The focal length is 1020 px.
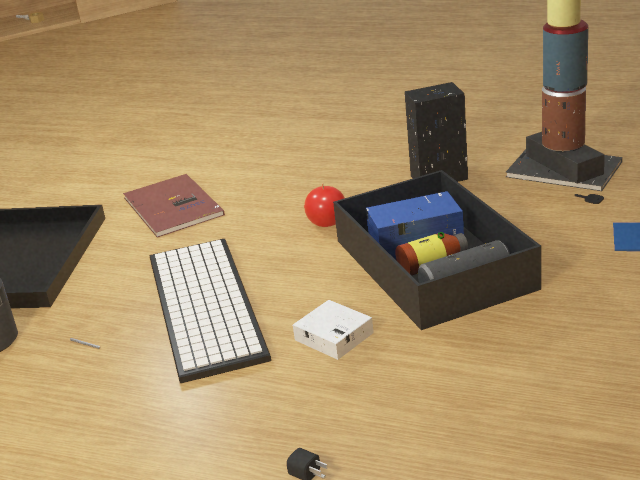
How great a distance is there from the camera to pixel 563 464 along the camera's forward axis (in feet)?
3.89

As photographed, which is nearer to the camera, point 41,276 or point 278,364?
point 278,364

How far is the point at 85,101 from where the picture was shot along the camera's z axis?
240.4cm

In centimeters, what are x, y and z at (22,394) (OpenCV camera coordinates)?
(-41.5, 21.5, 142.2)

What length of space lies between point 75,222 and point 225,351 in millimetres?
561

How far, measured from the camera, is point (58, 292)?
164.6 centimetres

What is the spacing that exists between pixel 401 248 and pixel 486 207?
153mm

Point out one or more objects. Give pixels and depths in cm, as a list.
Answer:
- book [173,205]: 185.6 cm
- box [437,131]: 177.9 cm

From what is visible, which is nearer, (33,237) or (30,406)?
(30,406)

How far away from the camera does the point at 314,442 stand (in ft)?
4.16

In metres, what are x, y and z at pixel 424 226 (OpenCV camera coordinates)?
(0.163, -0.021, 1.593)

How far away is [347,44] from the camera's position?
2.55 metres

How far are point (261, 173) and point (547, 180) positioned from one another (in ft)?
1.76

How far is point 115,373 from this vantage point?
1441 mm

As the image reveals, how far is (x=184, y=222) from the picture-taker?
1794mm

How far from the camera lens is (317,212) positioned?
5.601 ft

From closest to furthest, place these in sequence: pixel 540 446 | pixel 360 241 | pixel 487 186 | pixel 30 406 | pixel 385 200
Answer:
pixel 540 446
pixel 30 406
pixel 360 241
pixel 385 200
pixel 487 186

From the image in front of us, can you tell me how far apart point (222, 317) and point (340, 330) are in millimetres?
194
